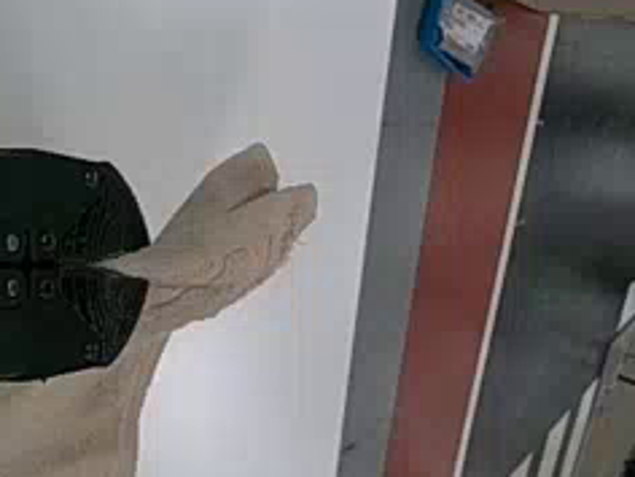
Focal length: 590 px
Between the spot at column 552, row 103 and the spot at column 445, row 278, the lens is nearest to the spot at column 445, row 278.
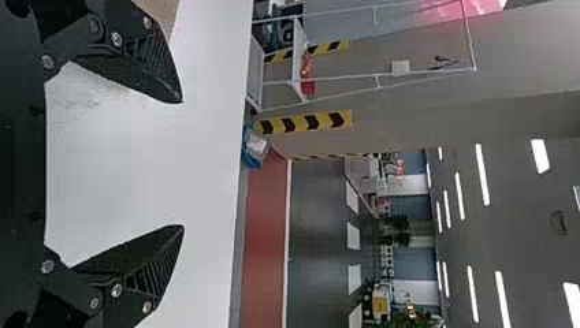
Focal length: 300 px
Between the spot at column 524, row 228 and the spot at column 235, row 63, the lens is nearest to the spot at column 235, row 63.
